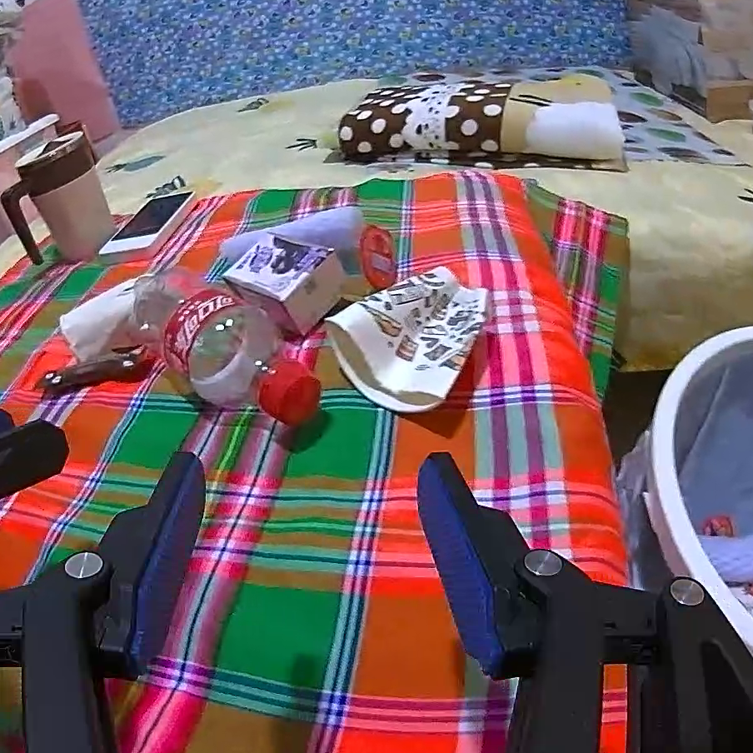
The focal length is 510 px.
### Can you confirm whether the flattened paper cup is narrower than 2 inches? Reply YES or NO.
NO

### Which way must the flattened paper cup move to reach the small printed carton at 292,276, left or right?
Left

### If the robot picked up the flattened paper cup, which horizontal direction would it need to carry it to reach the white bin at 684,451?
Right

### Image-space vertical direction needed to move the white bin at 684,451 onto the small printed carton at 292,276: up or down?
Up

